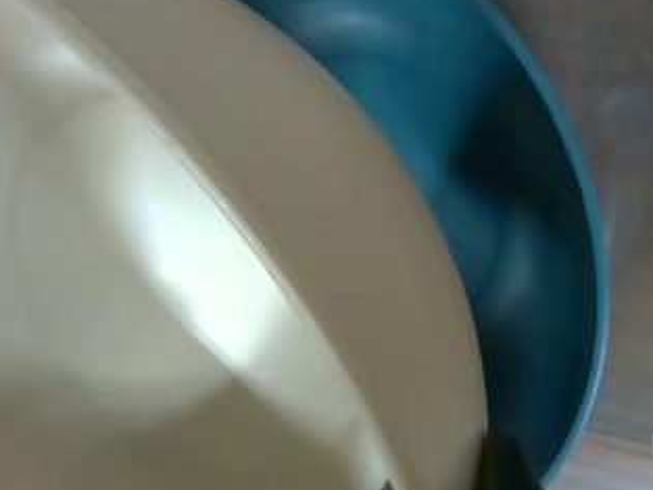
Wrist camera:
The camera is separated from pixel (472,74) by 18.2 cm.
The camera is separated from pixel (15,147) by 15.2 cm.
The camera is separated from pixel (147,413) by 16.6 cm.
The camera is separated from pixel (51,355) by 16.8 cm.
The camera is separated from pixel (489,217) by 19.4 cm.
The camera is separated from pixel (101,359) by 16.7 cm.
